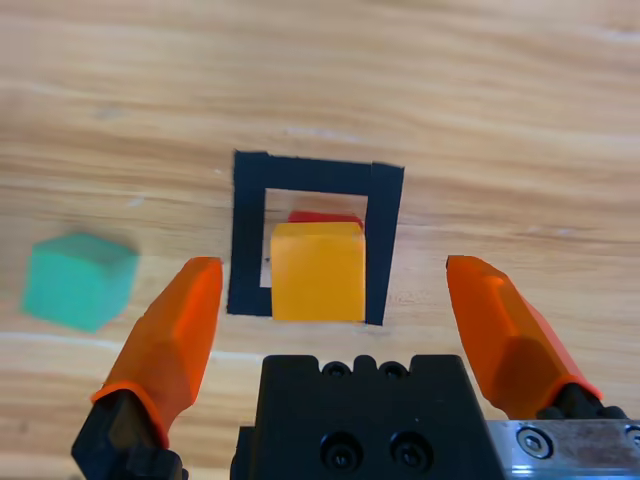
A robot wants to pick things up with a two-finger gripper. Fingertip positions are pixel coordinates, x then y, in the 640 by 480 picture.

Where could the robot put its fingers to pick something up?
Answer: [[255, 260], [378, 260]]

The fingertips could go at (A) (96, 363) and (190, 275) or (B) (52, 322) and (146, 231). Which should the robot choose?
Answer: B

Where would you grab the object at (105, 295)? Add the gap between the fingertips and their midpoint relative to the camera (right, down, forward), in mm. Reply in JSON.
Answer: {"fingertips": [[82, 334], [106, 210]], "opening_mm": 82, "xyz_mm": [-138, 16, 238]}

